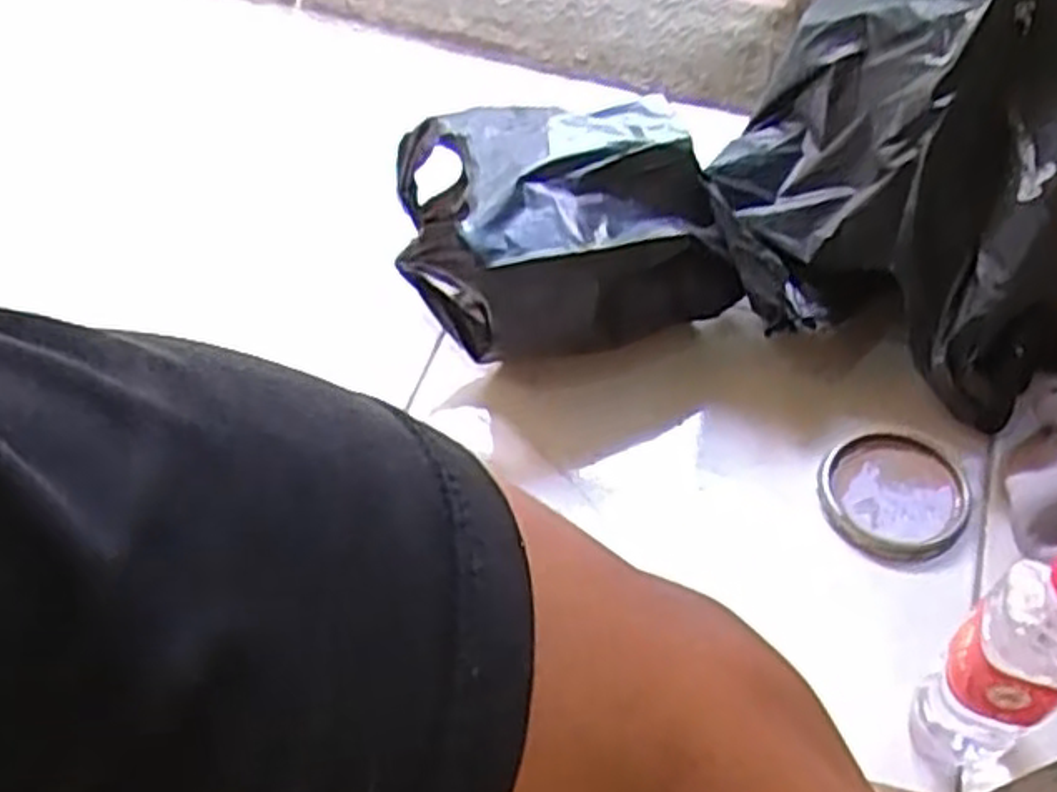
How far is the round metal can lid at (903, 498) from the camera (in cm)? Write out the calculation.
Endpoints: (817, 495), (971, 495)
Actual size ≈ 10.4 cm
Size in the image = 971 − 817 = 154 px
Focal length ≈ 1010 px
Depth = focal length × actual size / size in the image = 1010 × 10.4 / 154 = 68.2 cm
